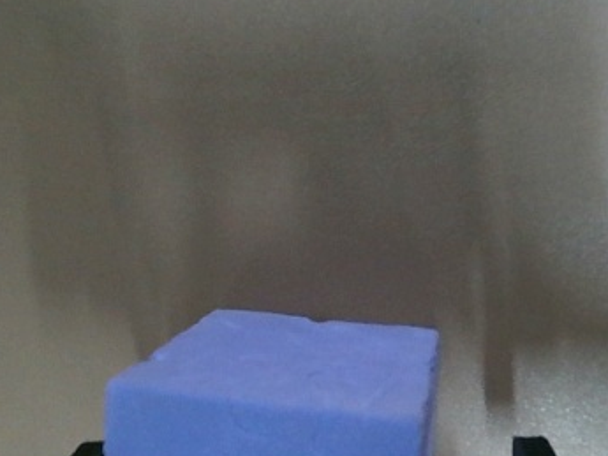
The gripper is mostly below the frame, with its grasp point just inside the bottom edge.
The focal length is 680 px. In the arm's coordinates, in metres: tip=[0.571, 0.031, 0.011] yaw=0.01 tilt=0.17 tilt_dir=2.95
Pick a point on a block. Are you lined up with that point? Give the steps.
Block: at (270, 442)
Going straight down, the gripper lands at: (317, 447)
Gap right in the picture ≈ 0.003 m
Gap up in the picture ≈ 0.023 m
Picture right, in the arm's axes = (cos(yaw), sin(yaw)) = (cos(0.01), sin(0.01)) = (1.000, 0.010)
Picture up, in the arm's axes = (-sin(yaw), cos(yaw)) = (-0.010, 1.000)
Move = gap right × picture right + gap up × picture up = 0.003 × (1.000, 0.010) + 0.023 × (-0.010, 1.000) = (0.003, 0.023) m
Target = tip + move = (0.571, 0.031) + (0.003, 0.023) = (0.574, 0.054) m
Length of the move = √(0.003² + 0.023²) = 0.023 m
Lined up (within 0.02 m)? 0.023 ≥ 0.02, so no
